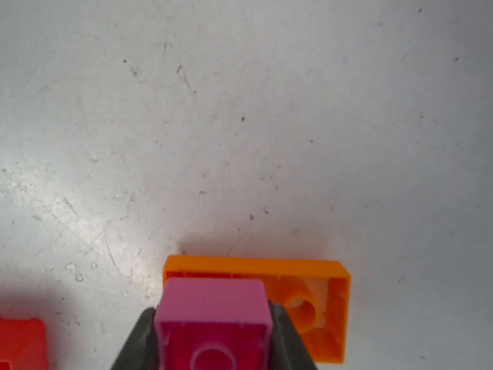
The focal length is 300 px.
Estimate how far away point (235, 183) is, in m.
0.111
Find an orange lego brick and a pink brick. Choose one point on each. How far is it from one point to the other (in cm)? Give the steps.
Orange lego brick: pixel (303, 284), depth ≈ 10.6 cm
Pink brick: pixel (212, 315), depth ≈ 8.0 cm
Gap across the image ≈ 3.3 cm
Depth gap = 10.6 - 8.0 = 2.6 cm
Straight-line distance = √(gap across the image² + depth gap²) = √(3.3² + 2.6²) = 4.2 cm
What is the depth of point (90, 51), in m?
0.107
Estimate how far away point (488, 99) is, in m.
0.104
